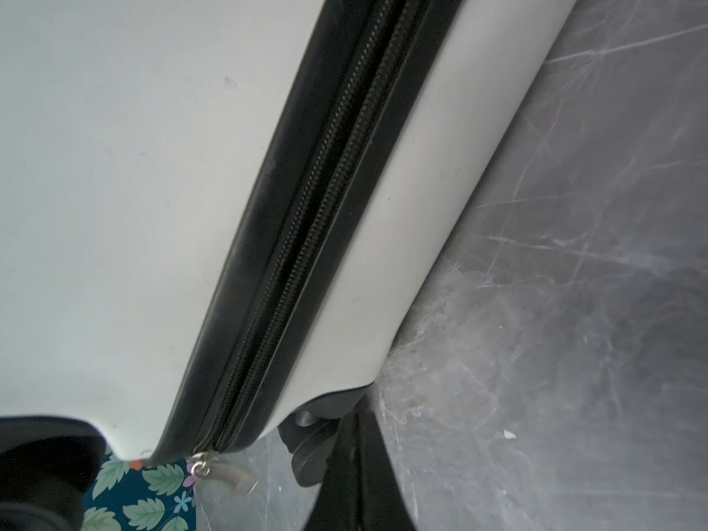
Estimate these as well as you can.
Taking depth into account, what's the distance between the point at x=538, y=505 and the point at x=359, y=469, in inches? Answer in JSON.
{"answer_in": 5.5}
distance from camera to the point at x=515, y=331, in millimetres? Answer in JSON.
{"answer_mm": 164}
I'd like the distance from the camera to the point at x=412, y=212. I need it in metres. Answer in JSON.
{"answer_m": 0.130}
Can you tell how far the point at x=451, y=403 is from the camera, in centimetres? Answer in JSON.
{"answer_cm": 19.0}
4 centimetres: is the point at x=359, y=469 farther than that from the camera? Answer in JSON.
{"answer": true}
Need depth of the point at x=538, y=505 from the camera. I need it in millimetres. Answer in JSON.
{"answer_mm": 150}
